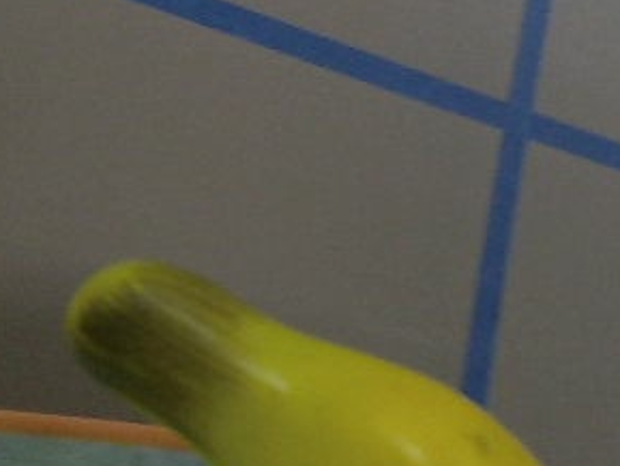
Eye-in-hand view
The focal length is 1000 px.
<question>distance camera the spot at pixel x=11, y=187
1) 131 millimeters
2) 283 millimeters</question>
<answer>2</answer>
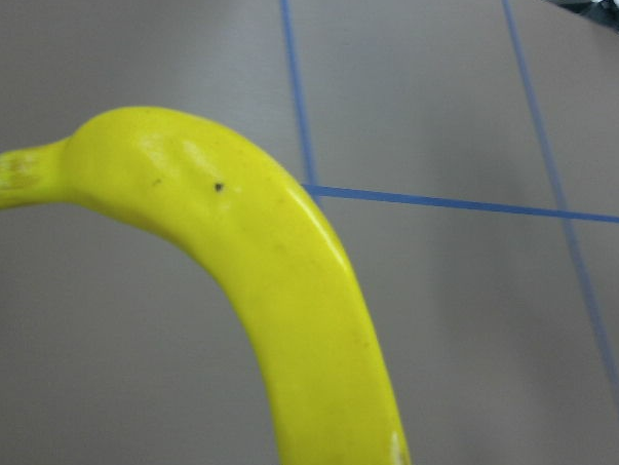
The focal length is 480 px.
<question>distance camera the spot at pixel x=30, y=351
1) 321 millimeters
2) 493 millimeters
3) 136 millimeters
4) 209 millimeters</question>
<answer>1</answer>
